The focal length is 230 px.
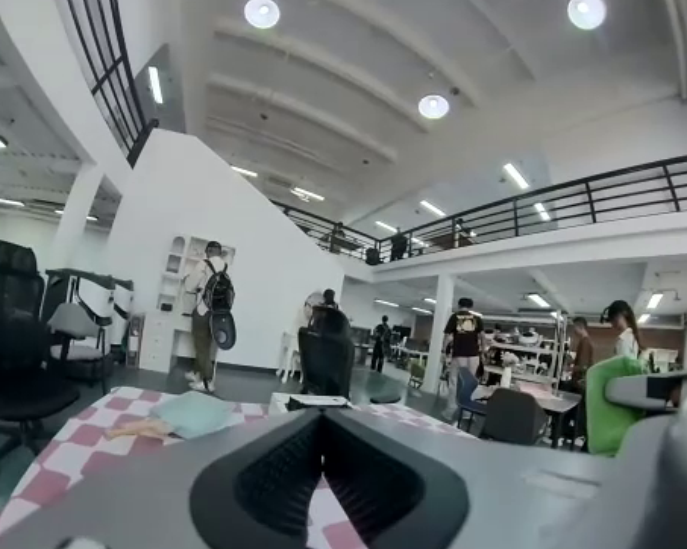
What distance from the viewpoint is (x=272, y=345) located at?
3521 millimetres

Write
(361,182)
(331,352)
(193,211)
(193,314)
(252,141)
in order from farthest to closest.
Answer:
(361,182) → (252,141) → (193,211) → (193,314) → (331,352)

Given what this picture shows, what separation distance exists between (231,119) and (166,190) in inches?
165.59

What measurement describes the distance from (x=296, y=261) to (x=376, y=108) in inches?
181.58

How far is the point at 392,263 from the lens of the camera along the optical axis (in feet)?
18.97

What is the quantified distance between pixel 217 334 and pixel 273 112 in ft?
19.74

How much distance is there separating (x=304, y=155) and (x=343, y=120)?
1.71 metres

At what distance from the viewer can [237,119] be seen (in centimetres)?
554.1

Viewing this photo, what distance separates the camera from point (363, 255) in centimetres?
695.8

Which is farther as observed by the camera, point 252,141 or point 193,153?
point 252,141

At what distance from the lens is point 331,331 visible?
3.997 ft

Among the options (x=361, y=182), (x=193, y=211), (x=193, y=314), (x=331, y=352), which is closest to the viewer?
(x=331, y=352)

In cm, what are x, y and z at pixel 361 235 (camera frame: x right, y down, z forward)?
(52.7, -112.5, 660.8)

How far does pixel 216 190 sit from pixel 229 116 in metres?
4.06

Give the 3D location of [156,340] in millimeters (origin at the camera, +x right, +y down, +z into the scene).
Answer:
(-2296, 773, 2210)

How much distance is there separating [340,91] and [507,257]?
5172 millimetres

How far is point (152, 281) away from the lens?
8.477 feet

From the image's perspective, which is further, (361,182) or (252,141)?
(361,182)

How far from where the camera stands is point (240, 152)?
269.68 inches

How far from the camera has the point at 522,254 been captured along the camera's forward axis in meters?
3.15

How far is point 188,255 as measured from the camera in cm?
286.6

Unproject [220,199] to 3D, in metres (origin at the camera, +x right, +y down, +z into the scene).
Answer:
(-1.898, -1.221, 3.241)

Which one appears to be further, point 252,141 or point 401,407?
point 252,141
